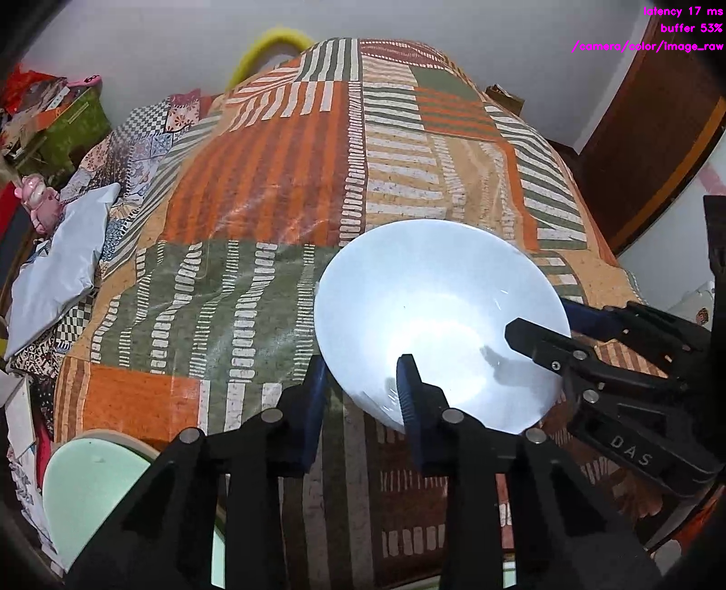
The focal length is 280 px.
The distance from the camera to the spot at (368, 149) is 26 cm.
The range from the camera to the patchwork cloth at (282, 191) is 22 cm.
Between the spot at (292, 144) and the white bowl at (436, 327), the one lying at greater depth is the spot at (292, 144).
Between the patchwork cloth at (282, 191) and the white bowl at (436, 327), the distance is 17 cm.
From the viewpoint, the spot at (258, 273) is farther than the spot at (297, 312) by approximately 3 cm.
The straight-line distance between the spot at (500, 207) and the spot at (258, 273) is 25 cm.
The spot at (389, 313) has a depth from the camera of 17 cm.
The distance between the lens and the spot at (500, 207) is 26 cm.
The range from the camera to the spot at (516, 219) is 26 cm.
